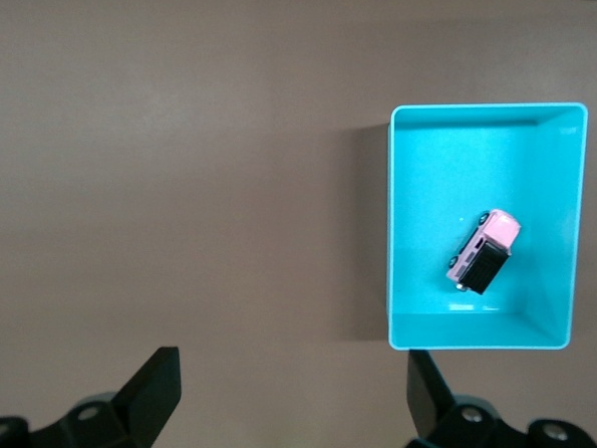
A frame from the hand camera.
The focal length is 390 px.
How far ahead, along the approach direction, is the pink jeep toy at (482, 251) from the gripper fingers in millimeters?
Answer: Approx. 345 mm.
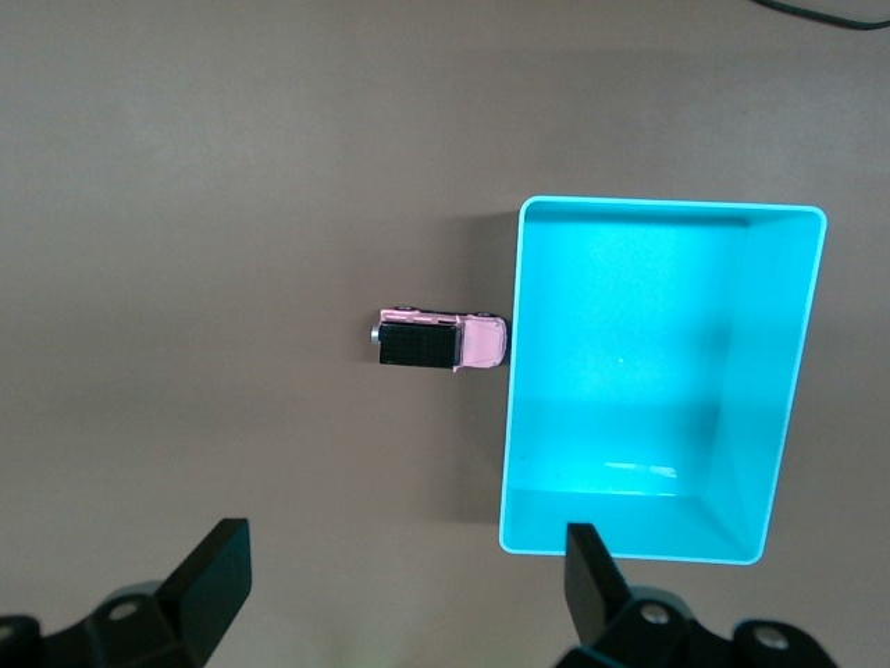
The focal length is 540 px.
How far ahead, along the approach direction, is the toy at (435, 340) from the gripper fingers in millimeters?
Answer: Approx. 339 mm.
